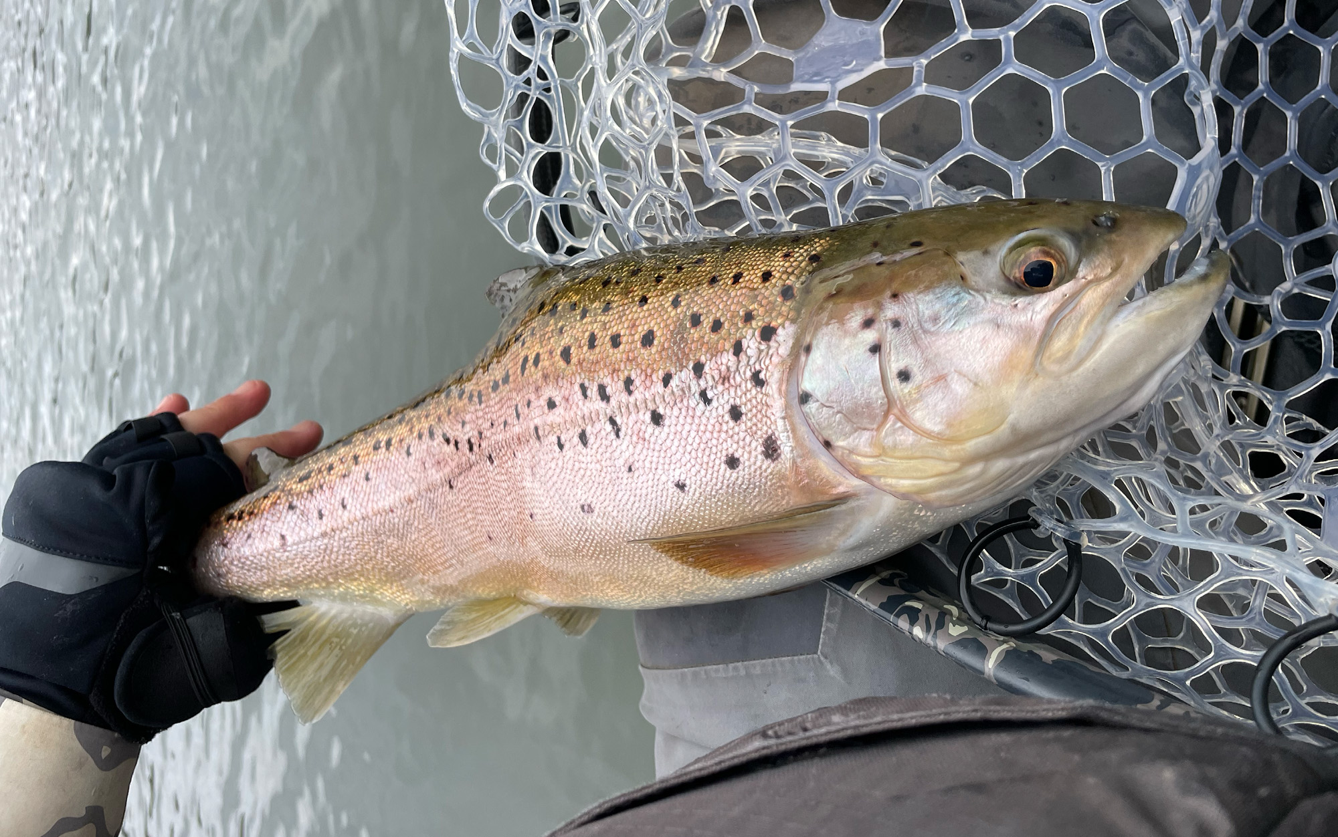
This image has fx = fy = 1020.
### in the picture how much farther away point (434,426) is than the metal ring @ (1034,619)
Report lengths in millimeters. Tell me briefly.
Roughly 107 mm farther from the camera.

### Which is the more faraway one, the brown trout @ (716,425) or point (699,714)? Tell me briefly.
Point (699,714), it's more distant.

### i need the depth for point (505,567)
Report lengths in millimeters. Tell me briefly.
Point (505,567) sits about 528 mm away.

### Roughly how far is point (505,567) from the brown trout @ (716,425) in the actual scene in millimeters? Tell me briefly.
~156 mm

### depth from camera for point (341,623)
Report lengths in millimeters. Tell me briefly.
Around 605 mm.

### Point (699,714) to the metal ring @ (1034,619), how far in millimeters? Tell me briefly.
Just about 209 mm.

